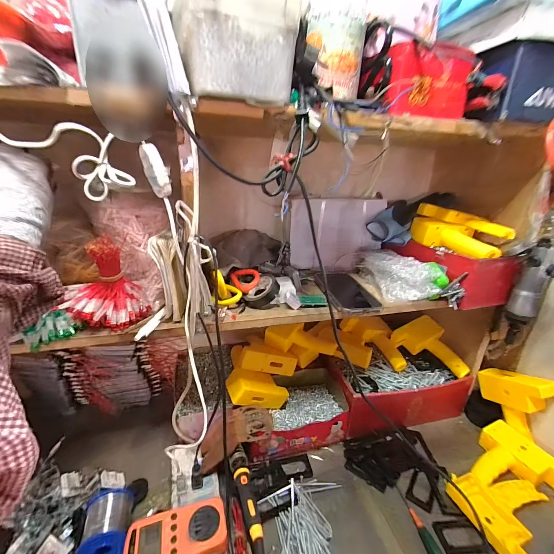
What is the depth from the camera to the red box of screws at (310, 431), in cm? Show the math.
Edges: (253, 443), (338, 442)
Actual span across the view: about 18.4 cm
Apparent span = sqrt((338 - 253)^2 + (443 - 442)^2) = 85 px
Focal length: about 280 px
Distance = focal length * actual span / apparent span = 280 * 18.4 / 85 = 60.6 cm
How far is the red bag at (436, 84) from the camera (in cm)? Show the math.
Edges: (391, 64), (476, 64)
Actual span across the view: about 11.7 cm
Apparent span = 476 - 391 = 85 px
Distance = focal length * actual span / apparent span = 280 * 11.7 / 85 = 38.5 cm
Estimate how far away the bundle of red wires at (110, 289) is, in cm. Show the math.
Edges: (118, 246), (82, 324)
Actual span across the view: about 12.1 cm
Apparent span = sqrt((118 - 82)^2 + (324 - 246)^2) = 86 px
Distance = focal length * actual span / apparent span = 280 * 12.1 / 86 = 39.4 cm
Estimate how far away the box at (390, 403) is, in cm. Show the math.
Edges: (327, 367), (473, 384)
Actual span across the view: about 34.4 cm
Apparent span = sqrt((473 - 327)^2 + (384 - 367)^2) = 147 px
Distance = focal length * actual span / apparent span = 280 * 34.4 / 147 = 65.5 cm
